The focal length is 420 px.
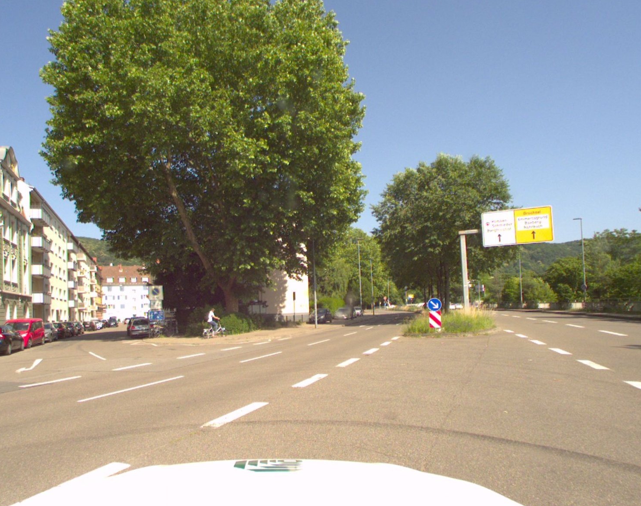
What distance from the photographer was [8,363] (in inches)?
568

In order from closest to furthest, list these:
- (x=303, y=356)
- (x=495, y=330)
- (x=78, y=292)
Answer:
(x=303, y=356) → (x=495, y=330) → (x=78, y=292)

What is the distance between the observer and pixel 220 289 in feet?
113

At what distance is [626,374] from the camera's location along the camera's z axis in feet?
29.9

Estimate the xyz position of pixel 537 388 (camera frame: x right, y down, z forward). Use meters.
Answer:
(3.68, 2.33, 7.66)

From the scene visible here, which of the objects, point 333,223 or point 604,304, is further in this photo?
point 604,304

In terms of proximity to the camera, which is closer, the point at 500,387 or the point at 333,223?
the point at 500,387

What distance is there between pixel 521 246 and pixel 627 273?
15.1m

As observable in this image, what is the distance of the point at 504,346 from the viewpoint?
48.4ft

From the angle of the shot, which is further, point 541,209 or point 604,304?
point 604,304

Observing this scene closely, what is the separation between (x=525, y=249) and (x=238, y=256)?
22.8 meters

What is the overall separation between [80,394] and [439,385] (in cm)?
692

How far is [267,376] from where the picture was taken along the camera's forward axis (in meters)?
9.12

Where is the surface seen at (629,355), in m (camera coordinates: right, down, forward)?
(8.17, 2.79, 12.40)

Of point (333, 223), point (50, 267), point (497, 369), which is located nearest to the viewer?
point (497, 369)

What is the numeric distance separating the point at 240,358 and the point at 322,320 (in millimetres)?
27916

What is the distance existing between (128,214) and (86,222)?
10.4 feet

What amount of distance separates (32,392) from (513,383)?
9.61 metres

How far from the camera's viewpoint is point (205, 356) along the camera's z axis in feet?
47.6

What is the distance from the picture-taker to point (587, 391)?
742cm

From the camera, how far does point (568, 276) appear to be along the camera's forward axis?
58944 millimetres

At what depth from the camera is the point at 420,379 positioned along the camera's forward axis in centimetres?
834

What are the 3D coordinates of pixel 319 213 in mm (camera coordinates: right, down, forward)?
(-257, -2486, 28061)
